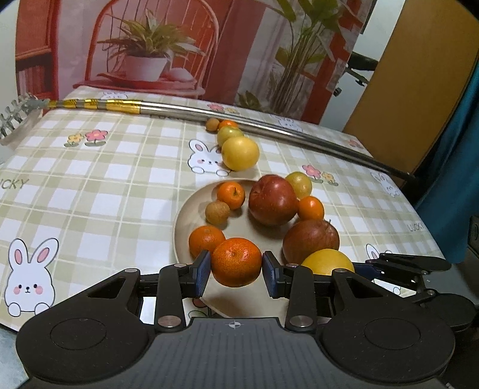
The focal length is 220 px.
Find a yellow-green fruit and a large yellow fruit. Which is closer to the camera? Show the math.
Yellow-green fruit: at (227, 131), depth: about 36.4 cm
Large yellow fruit: at (240, 151), depth: about 32.4 cm
Comparison: 32.4 < 36.4
Closer to the camera: large yellow fruit
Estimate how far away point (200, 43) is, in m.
0.573
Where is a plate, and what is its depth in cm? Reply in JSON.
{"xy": [250, 300], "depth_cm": 20.6}
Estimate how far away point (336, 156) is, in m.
0.519
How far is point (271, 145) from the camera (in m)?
0.455
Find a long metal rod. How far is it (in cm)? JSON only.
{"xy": [135, 107], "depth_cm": 39.2}
